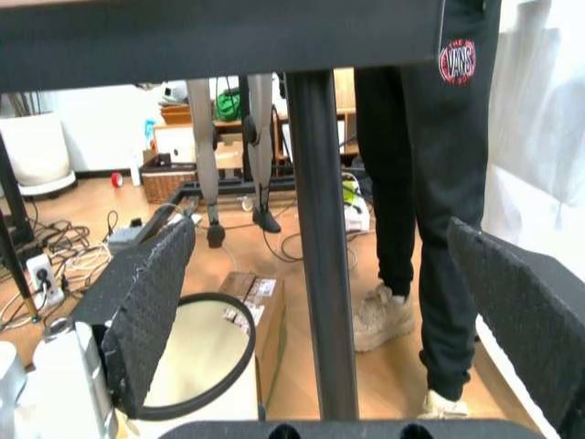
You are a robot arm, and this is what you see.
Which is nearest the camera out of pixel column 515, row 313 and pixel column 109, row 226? pixel column 515, row 313
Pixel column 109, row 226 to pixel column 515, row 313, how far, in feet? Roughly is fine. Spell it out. seven feet
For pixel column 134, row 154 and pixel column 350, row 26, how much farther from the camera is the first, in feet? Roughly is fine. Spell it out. eight feet
